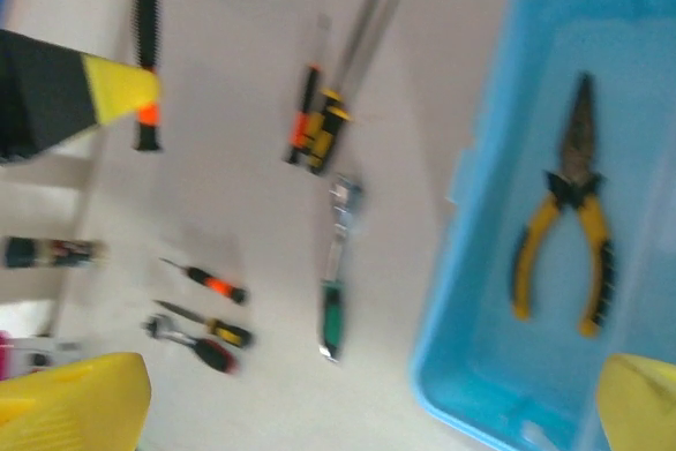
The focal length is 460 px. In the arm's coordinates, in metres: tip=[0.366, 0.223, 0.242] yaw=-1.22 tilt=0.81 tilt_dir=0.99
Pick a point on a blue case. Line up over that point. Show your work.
Blue case: at (473, 285)
Spot straight below the gripper: (563, 316)
Gap right in the image ~ -0.051 m
Gap up in the image ~ 0.019 m
Image right, in the arm's axes = (cos(yaw), sin(yaw)) = (cos(-1.22), sin(-1.22)) = (0.344, -0.939)
Image up, in the arm's axes = (-sin(yaw), cos(yaw)) = (0.939, 0.344)
Move = gap right * image right + gap up * image up = -0.051 * (0.344, -0.939) + 0.019 * (0.939, 0.344) = (0.000, 0.054) m
Goal = tip + move = (0.366, 0.223) + (0.000, 0.054) = (0.366, 0.277) m
Length of the move = sqrt(0.000**2 + 0.054**2) = 0.054 m
Lined up already (within 0.02 m)? 0.054 >= 0.02, so no
